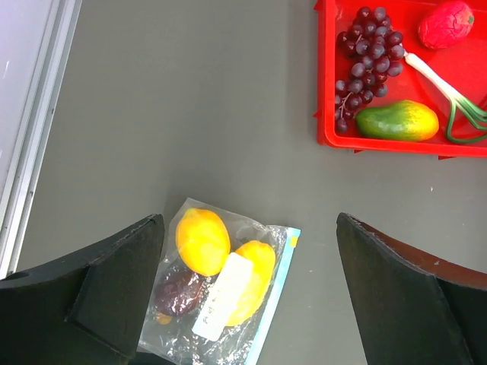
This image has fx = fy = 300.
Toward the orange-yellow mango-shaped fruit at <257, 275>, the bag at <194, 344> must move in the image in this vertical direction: up.
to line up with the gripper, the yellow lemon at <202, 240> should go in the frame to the right.
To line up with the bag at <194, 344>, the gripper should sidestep left.
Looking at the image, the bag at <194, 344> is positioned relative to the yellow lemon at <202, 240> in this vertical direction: down.
